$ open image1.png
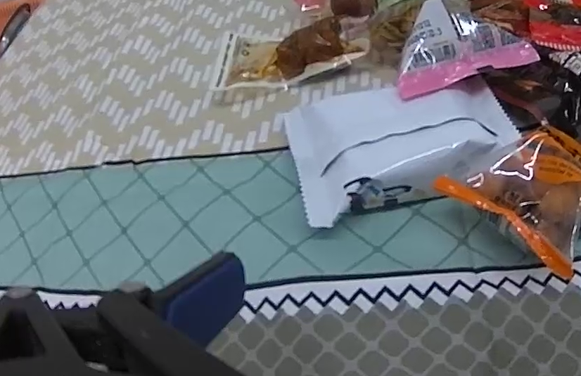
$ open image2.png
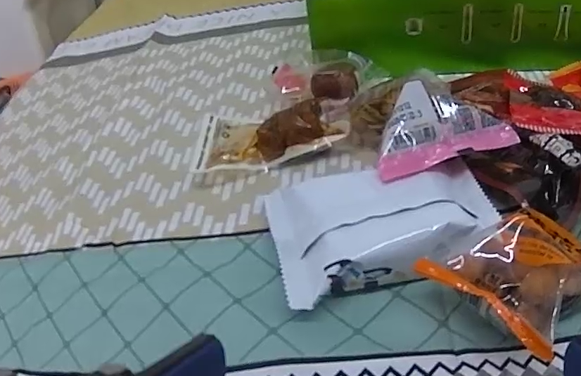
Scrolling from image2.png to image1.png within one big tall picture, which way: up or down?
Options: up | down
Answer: down
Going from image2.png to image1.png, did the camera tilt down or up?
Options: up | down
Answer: down
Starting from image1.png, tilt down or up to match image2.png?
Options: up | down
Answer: up
